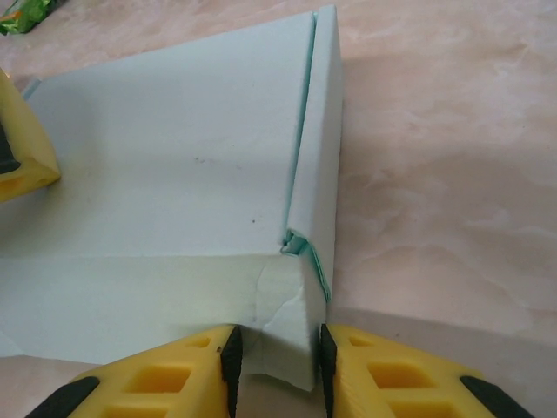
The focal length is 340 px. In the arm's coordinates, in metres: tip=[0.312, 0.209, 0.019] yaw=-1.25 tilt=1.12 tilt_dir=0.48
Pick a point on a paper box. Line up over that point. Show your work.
Paper box: at (184, 222)
Spot straight below the gripper: (281, 342)
Error right in the picture ≈ -0.016 m
Error up in the picture ≈ 0.023 m
Picture right, in the arm's axes = (cos(yaw), sin(yaw)) = (cos(-1.25), sin(-1.25)) = (0.315, -0.949)
Picture up, in the arm's axes = (-sin(yaw), cos(yaw)) = (0.949, 0.315)
Move = error right * picture right + error up * picture up = -0.016 * (0.315, -0.949) + 0.023 * (0.949, 0.315) = (0.017, 0.022) m
Target = tip + move = (0.312, 0.209) + (0.017, 0.022) = (0.329, 0.231) m
Distance to move = sqrt(0.017^2 + 0.022^2) = 0.028 m
Lined up before moving (within 0.02 m)? 0.028 >= 0.02, so no
